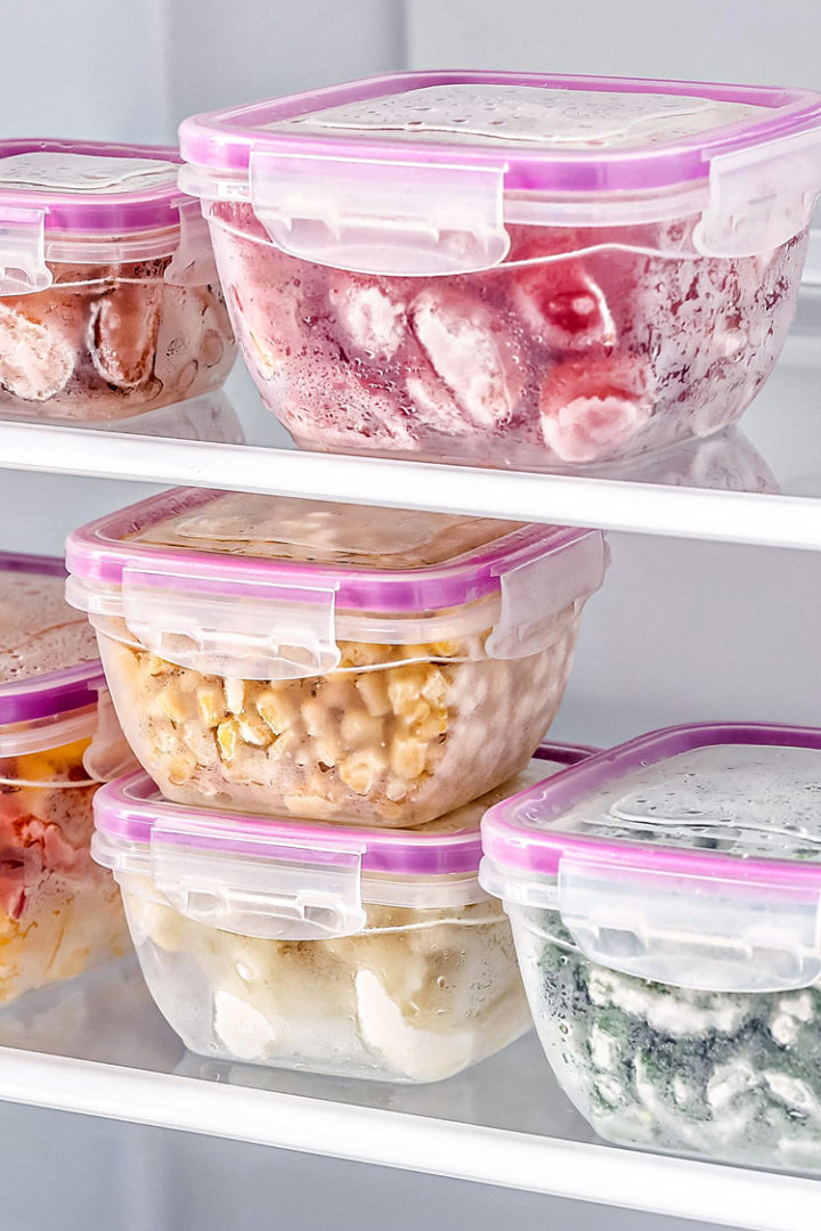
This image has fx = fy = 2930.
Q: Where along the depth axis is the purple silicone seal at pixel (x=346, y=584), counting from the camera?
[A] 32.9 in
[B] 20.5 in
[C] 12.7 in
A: A
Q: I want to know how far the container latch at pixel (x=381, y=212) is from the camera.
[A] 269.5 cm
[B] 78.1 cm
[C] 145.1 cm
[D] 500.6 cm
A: B
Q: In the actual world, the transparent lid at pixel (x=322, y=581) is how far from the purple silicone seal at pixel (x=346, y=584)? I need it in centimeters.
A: 0.7 cm
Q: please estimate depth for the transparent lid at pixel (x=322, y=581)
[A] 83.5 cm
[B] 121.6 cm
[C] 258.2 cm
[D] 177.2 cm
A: A
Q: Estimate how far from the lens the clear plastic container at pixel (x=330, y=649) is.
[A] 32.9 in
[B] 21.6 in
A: A
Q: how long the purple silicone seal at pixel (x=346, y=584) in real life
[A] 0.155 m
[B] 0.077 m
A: A
